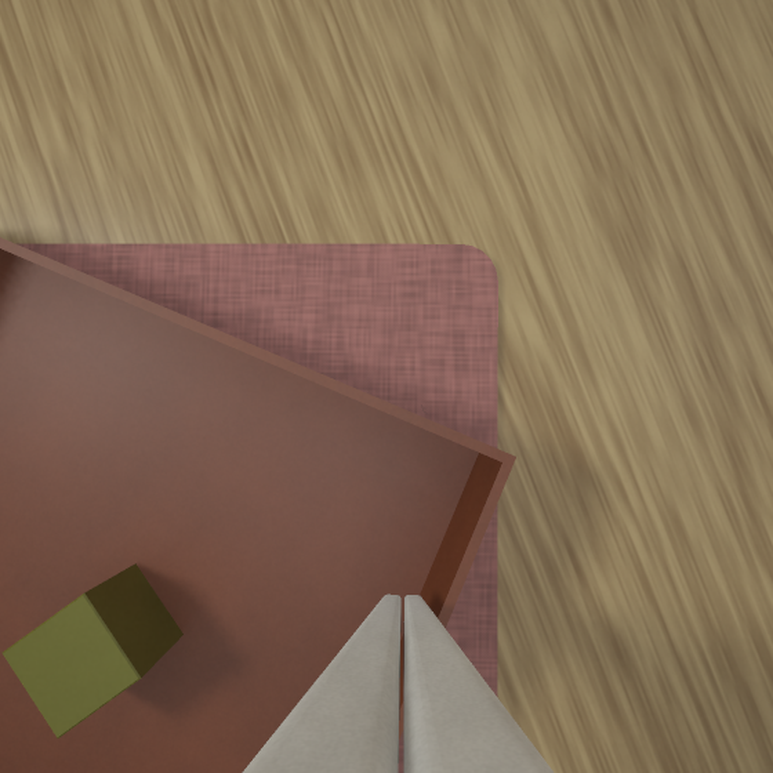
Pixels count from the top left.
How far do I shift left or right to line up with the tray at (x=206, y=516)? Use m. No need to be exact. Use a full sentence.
The left/right displacement of the tray relative to the tool tip is 0.07 meters to the left.

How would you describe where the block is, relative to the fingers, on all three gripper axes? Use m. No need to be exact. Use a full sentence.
The three-part move needed to put the fingertips on the block is 0.09 meters to the left, 0.01 meters down and 0.01 meters forward.

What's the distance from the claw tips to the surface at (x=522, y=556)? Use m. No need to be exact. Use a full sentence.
The gap from the gripper tips to the surface at (x=522, y=556) is around 0.06 meters.

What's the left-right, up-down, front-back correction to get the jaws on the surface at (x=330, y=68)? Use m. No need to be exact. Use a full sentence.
Using the gripper's own axes, the move from the fingertips to the surface at (x=330, y=68) is 0.03 meters to the left, 0.18 meters up and 0.04 meters forward.

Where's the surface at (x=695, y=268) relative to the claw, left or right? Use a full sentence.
From the hand's current position, the surface at (x=695, y=268) is to the right.

